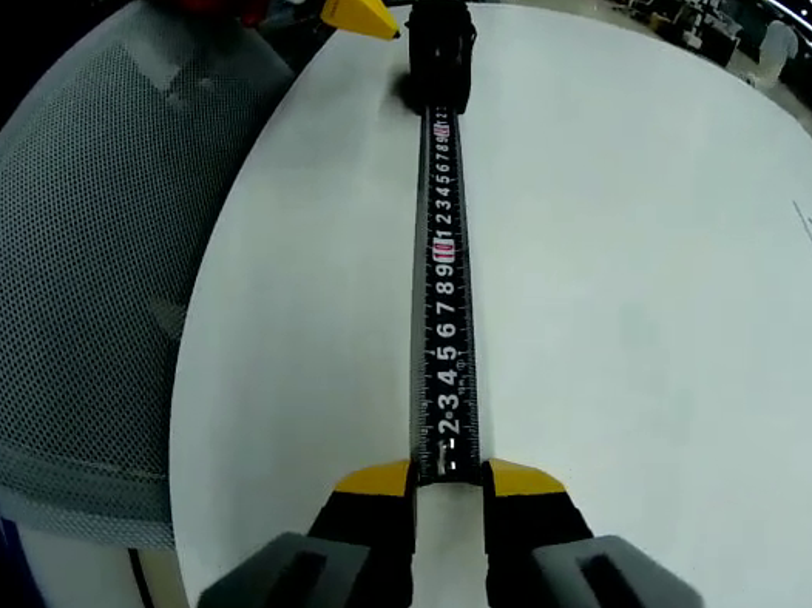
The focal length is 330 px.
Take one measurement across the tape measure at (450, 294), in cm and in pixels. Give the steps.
Actual span ≈ 2.4 cm
Opposite edges: (416, 296), (470, 293)
Span in pixels = √((470 - 416)² + (296 - 293)²) = 54 px
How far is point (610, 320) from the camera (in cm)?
15.4
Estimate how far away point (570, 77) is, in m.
0.254
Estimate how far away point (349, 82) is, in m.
0.246
